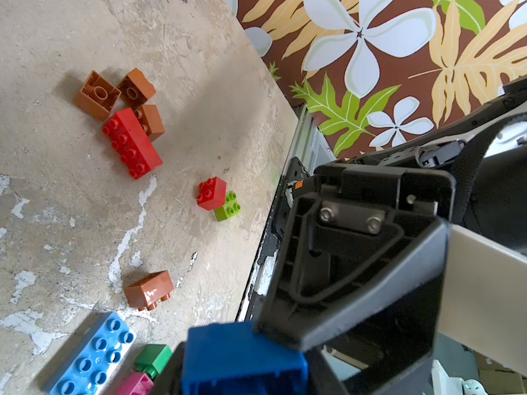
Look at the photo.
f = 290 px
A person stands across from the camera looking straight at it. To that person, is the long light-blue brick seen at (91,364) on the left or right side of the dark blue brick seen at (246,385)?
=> right
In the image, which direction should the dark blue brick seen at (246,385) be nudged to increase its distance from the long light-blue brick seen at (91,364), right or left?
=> right
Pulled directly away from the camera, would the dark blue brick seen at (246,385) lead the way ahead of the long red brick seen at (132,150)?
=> no
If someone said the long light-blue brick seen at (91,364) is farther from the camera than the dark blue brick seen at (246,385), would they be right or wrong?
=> right
